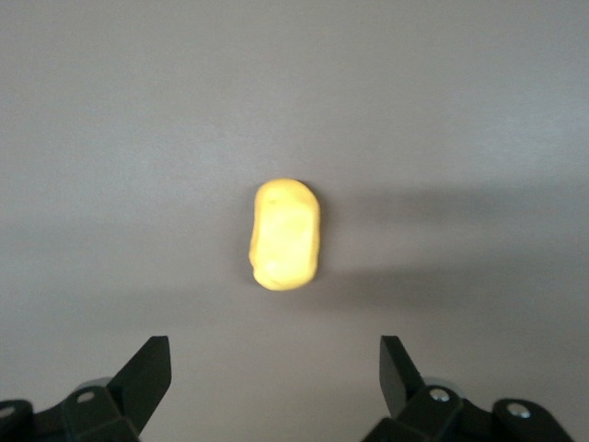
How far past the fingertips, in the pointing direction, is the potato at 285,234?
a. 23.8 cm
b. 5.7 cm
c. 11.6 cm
c.
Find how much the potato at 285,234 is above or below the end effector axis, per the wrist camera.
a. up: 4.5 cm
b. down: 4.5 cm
a.
